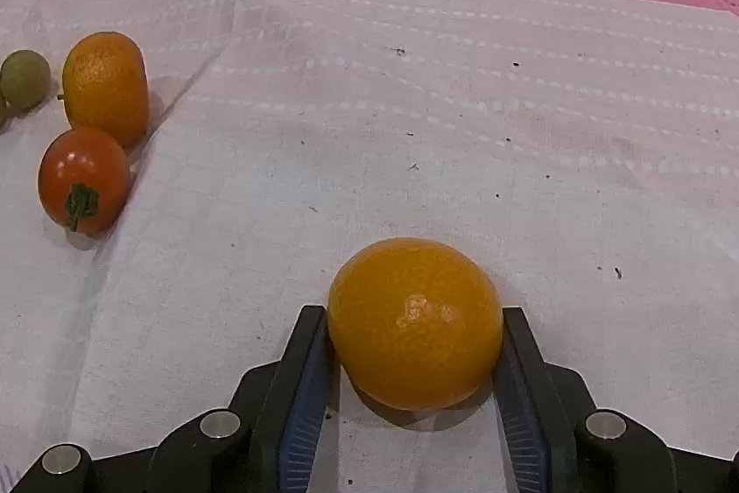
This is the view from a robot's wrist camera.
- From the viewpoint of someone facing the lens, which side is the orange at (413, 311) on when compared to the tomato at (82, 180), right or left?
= left
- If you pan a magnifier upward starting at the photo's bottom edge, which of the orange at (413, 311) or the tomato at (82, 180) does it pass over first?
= the orange
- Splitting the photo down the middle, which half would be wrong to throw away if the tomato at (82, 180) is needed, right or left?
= left
